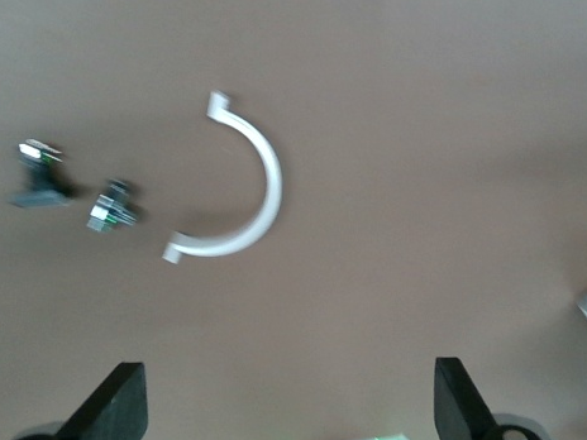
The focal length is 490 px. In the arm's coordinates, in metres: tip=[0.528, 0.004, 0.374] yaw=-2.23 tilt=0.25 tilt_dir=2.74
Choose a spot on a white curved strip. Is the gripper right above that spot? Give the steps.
White curved strip: at (232, 243)
Where the gripper would land: (289, 128)
Offset right in the picture ~ -0.069 m
Offset up in the picture ~ -0.123 m
Picture right, in the arm's axes = (cos(yaw), sin(yaw)) = (cos(-2.23), sin(-2.23)) = (-0.612, -0.790)
Picture up, in the arm's axes = (-sin(yaw), cos(yaw)) = (0.790, -0.612)
Move = offset right * picture right + offset up * picture up = -0.069 * (-0.612, -0.790) + (-0.123) * (0.790, -0.612) = (-0.055, 0.130) m
New position = tip + move = (0.528, 0.004) + (-0.055, 0.130) = (0.473, 0.134) m
Distance to move = sqrt((-0.055)**2 + 0.130**2) = 0.141 m
Lined up (within 0.02 m)? 0.141 >= 0.02, so no
